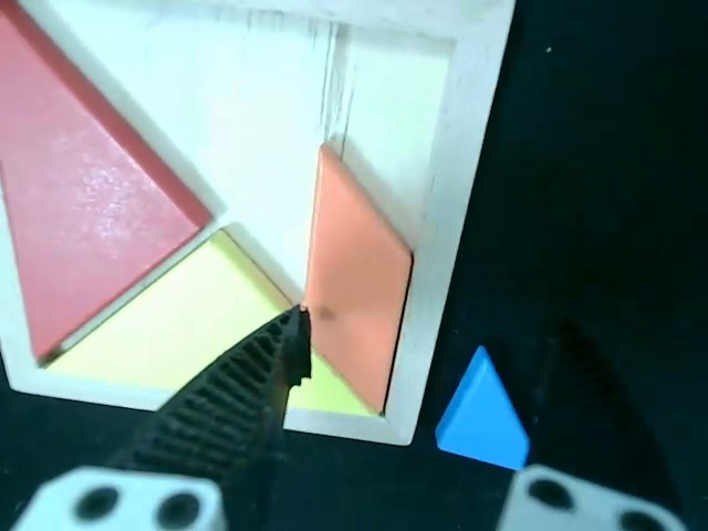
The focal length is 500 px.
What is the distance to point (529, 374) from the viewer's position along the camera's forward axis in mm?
144

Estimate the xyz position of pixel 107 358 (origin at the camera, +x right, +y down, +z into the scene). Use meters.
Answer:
(-0.070, 0.030, 0.148)

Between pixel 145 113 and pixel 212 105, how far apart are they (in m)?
0.016

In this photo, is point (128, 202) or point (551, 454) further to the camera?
point (128, 202)

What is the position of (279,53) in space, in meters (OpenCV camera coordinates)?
(-0.015, -0.045, 0.111)

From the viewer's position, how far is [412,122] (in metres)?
0.115

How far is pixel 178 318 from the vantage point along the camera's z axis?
141 millimetres

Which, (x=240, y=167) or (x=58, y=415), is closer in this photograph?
(x=240, y=167)

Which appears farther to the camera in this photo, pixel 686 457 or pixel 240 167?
pixel 686 457

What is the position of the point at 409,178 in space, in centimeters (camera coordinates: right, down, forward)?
(1.5, -1.9, 12.1)

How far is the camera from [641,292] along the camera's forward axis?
13.1 centimetres

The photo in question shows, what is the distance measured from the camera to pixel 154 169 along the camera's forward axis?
12.3 cm

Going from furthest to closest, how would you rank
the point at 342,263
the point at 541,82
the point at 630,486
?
the point at 342,263 → the point at 541,82 → the point at 630,486

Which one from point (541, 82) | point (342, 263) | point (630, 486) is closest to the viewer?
point (630, 486)

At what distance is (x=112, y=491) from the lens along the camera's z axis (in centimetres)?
7.5

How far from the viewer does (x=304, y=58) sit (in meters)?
0.111

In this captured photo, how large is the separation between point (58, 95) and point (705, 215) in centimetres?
15.6

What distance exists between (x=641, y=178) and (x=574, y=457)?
71mm

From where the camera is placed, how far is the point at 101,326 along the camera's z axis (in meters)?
0.144

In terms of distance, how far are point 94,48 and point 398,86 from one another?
0.226ft

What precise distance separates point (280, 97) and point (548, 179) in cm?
6.6

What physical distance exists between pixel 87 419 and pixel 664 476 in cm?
15.8

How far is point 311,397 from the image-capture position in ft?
0.494
